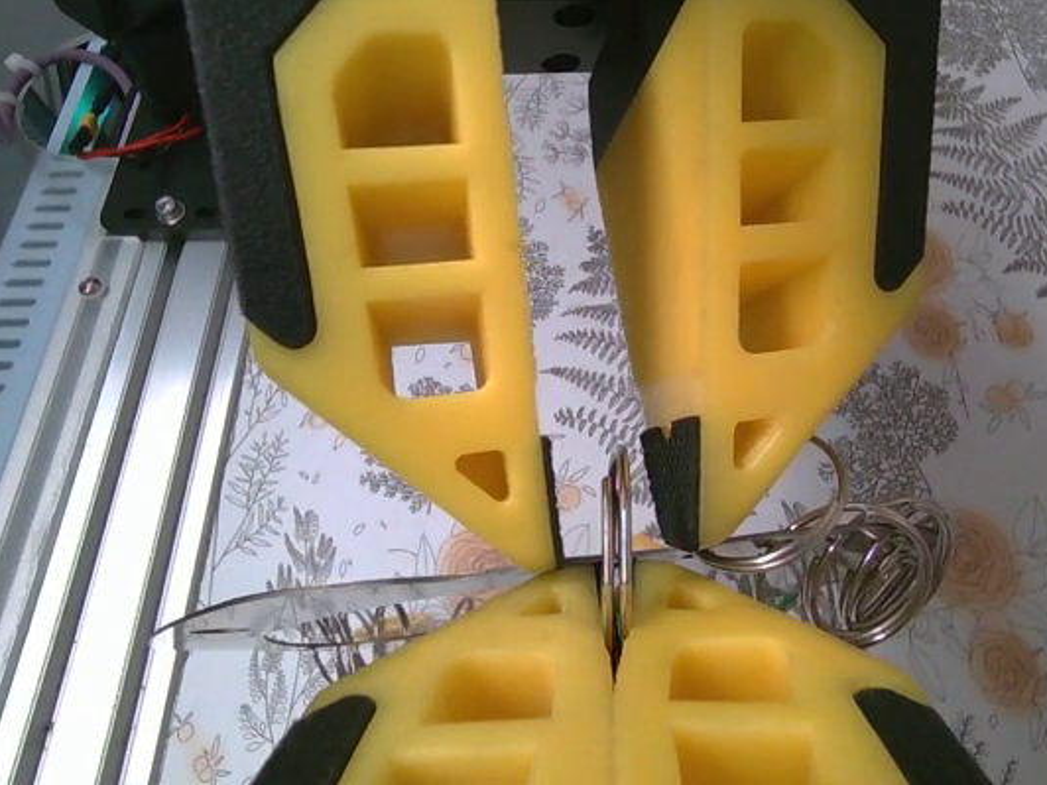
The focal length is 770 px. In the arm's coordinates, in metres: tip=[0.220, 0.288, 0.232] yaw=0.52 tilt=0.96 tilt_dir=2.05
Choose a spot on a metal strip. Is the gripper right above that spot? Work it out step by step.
Metal strip: at (99, 691)
Where the gripper would land: (574, 704)
Gap right in the picture: about -0.177 m
Gap up in the picture: about 0.005 m
Picture right, in the arm's axes = (cos(yaw), sin(yaw)) = (cos(0.52), sin(0.52)) = (0.868, 0.497)
Picture up, in the arm's axes = (-sin(yaw), cos(yaw)) = (-0.497, 0.868)
Move = gap right * picture right + gap up * picture up = -0.177 * (0.868, 0.497) + 0.005 * (-0.497, 0.868) = (-0.156, -0.084) m
New position = tip + move = (0.220, 0.288) + (-0.156, -0.084) = (0.064, 0.204) m
Length of the move = sqrt((-0.156)^2 + (-0.084)^2) = 0.177 m
Lined up (within 0.02 m)? 0.177 >= 0.02, so no
